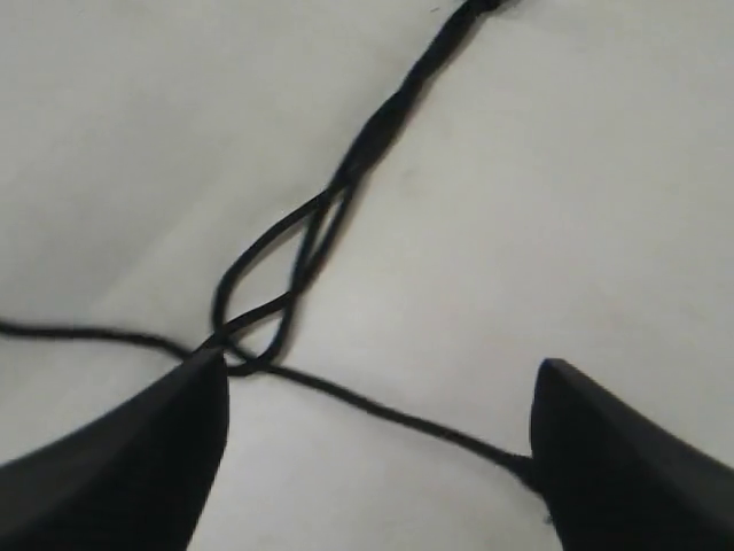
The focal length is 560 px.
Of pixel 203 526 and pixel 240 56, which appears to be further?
pixel 240 56

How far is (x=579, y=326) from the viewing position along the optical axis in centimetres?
31.4

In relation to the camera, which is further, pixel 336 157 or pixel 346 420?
pixel 336 157

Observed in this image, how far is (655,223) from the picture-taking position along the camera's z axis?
0.337 m

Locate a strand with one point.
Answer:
[390, 411]

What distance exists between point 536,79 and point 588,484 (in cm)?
33.0

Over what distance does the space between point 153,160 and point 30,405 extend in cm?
15.4

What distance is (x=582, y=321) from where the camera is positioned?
0.314m

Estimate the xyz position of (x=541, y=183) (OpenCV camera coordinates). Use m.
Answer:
(0.107, -0.042, 0.347)

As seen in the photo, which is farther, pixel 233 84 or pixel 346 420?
pixel 233 84

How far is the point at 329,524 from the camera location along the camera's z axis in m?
0.275

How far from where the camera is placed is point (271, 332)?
30.9 cm

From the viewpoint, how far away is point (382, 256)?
1.076ft

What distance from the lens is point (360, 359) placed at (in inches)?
11.97

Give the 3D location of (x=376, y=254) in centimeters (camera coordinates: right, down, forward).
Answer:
(0.6, 0.1, 32.9)

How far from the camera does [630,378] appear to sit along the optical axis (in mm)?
303

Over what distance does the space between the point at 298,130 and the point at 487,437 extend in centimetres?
21.6

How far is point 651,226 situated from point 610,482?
11.31 inches
